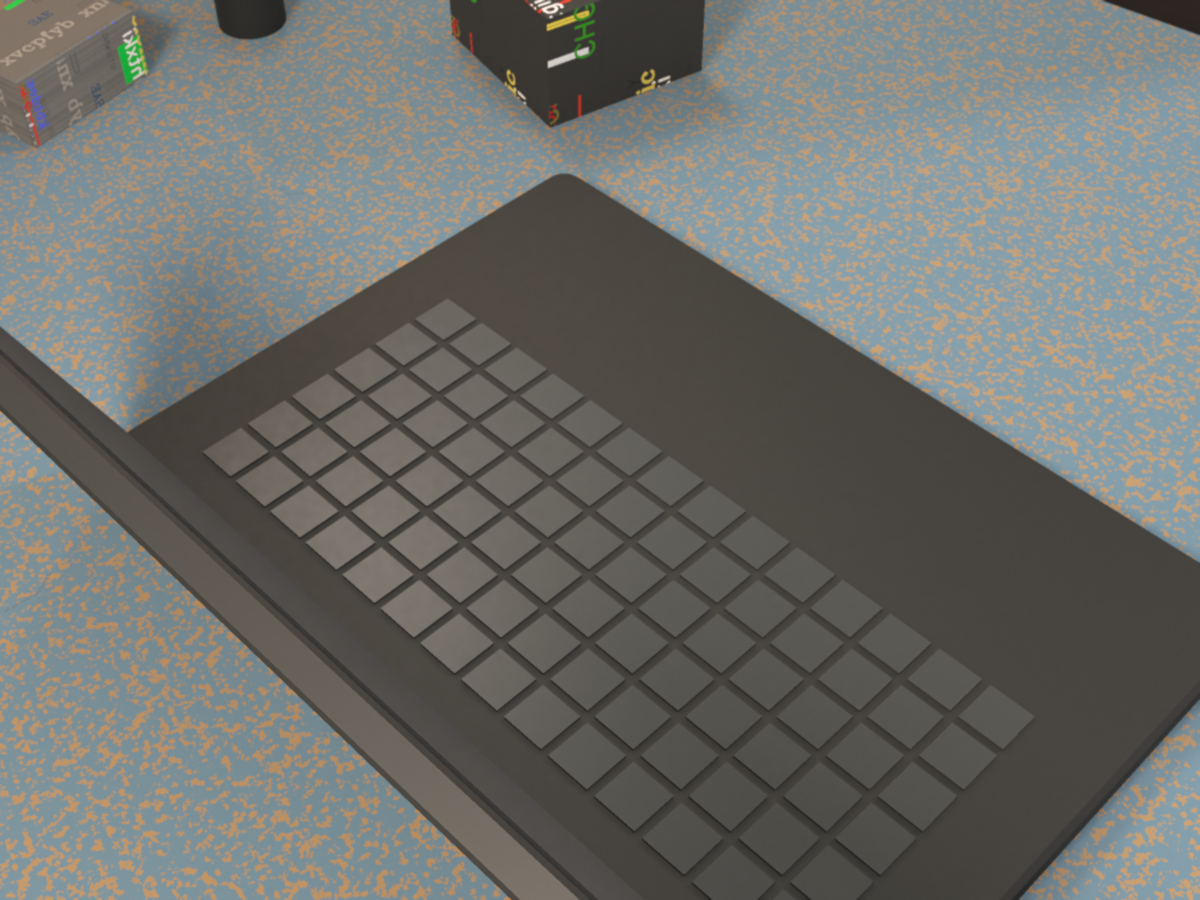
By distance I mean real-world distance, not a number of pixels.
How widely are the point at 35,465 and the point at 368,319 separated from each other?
0.128 metres

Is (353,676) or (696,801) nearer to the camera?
(353,676)

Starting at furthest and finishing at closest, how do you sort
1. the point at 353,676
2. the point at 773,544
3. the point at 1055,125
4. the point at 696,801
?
the point at 1055,125, the point at 773,544, the point at 696,801, the point at 353,676

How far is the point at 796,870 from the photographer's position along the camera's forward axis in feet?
1.472

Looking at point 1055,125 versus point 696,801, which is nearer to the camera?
point 696,801

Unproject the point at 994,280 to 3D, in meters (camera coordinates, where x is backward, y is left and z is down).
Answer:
(-0.635, -0.154, -0.066)

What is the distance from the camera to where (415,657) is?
0.498 meters

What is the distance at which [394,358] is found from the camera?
23.13 inches

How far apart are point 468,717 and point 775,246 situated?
25.6cm

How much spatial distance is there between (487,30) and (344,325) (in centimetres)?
18.7

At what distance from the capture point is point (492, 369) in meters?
0.583

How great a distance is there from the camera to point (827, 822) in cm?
45.8

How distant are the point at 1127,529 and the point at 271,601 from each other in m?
0.332

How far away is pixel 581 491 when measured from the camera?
543mm

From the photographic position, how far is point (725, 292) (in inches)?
24.13

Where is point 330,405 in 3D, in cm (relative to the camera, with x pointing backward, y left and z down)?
(-57.1, 9.4, -1.6)

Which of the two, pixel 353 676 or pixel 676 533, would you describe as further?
pixel 676 533

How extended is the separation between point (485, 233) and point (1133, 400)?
9.90 inches

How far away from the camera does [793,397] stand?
1.885ft

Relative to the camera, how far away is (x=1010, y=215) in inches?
26.09

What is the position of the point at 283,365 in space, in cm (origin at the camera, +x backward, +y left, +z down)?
(-58.7, 11.4, -3.0)

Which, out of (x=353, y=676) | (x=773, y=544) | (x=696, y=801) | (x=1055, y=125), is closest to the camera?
(x=353, y=676)

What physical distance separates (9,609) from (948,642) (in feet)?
0.981
